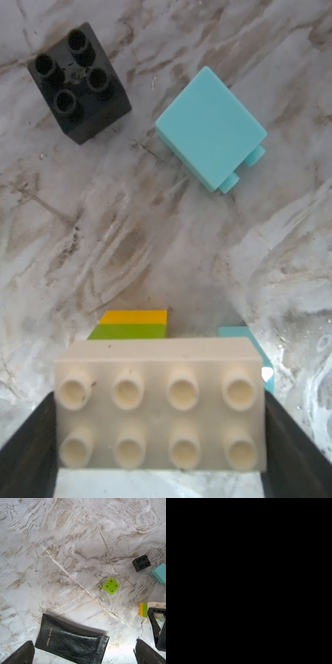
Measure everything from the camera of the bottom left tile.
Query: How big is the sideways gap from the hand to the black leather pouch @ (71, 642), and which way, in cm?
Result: 3.1 cm to the left
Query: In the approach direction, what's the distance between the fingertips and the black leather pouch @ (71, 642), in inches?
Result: about 4.2 in
